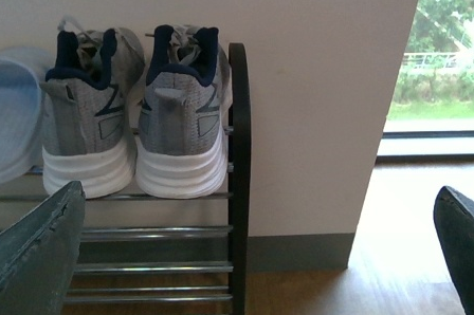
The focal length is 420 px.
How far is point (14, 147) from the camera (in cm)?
38.6
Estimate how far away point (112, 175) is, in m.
0.385
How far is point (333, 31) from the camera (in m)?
0.553
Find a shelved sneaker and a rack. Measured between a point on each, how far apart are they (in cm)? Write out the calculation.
Shelved sneaker: pixel (88, 145), depth ~ 36.5 cm
Rack: pixel (132, 309), depth ~ 81.0 cm
Gap across the image ~ 36.8 cm
Depth gap = 81.0 - 36.5 = 44.5 cm
Total distance = sqrt(gap across the image**2 + depth gap**2) = sqrt(36.8**2 + 44.5**2) = 57.7 cm
